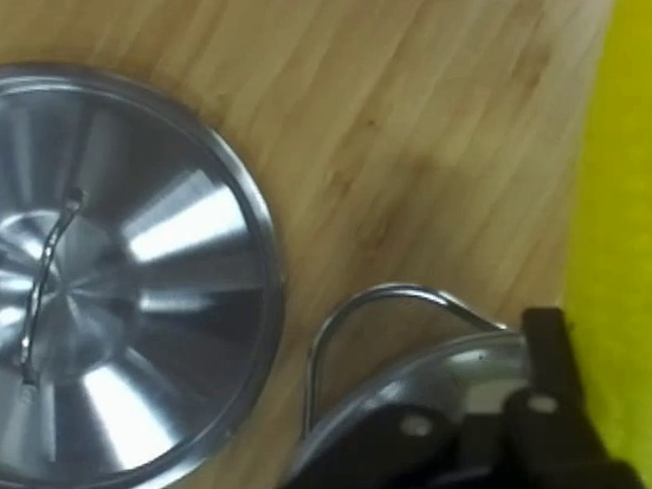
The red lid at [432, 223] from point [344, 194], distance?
I don't see the red lid anywhere in the frame.
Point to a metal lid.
[51, 302]
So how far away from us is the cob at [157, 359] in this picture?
I don't see any cob in this image.
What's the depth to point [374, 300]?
249 mm.
